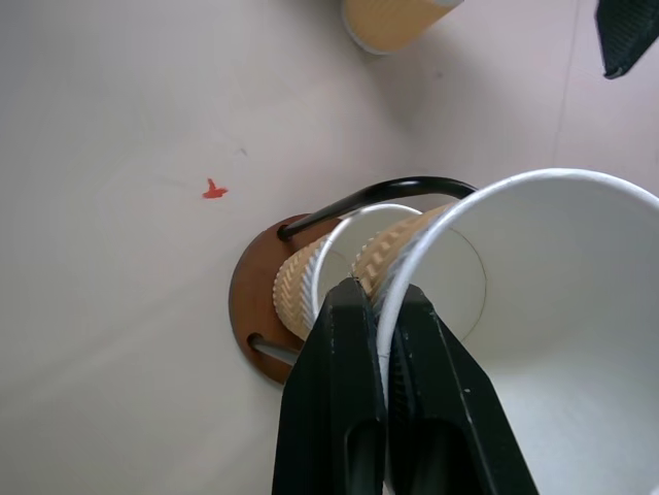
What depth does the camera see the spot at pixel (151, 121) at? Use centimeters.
21.9 centimeters
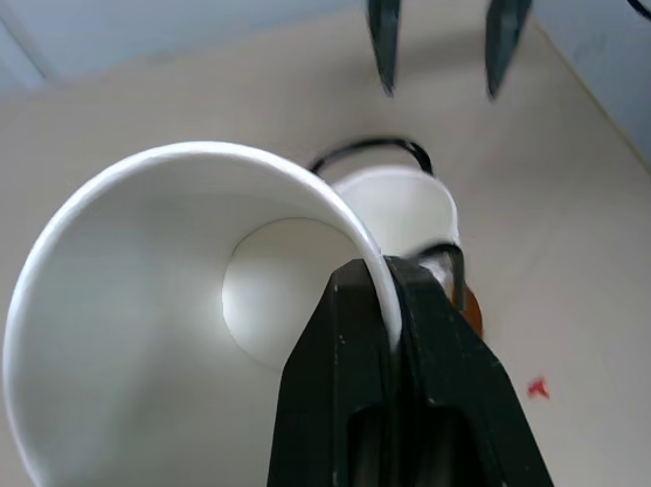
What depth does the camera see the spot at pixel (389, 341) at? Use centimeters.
6.7 centimeters
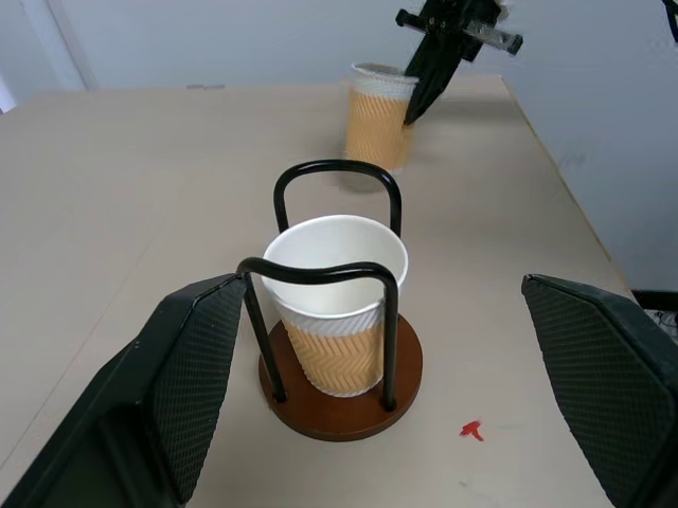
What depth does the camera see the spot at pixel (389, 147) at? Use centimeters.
39.9 centimeters
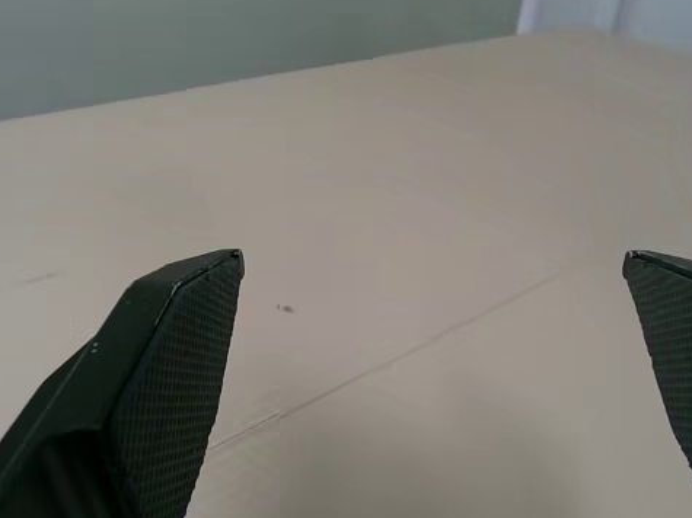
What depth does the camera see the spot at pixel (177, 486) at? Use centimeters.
7.6 centimeters
